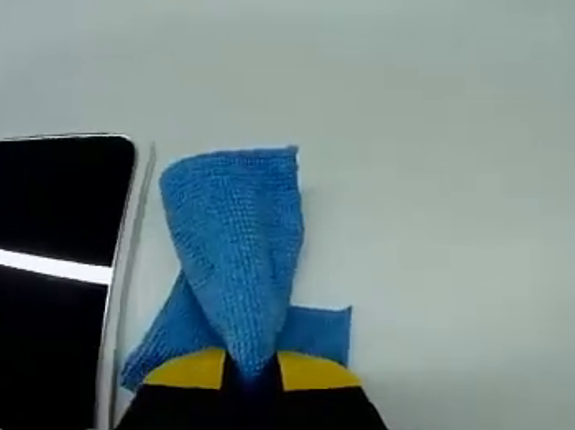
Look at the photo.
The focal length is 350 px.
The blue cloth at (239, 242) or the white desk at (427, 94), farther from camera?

The white desk.

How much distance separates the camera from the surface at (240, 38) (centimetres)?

19.2 cm.

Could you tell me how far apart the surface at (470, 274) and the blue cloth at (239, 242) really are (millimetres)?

108 mm.

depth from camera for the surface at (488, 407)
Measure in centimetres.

12.1 cm.

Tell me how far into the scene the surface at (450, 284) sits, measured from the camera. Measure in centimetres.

14.2 cm.

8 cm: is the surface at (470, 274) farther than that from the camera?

Yep.

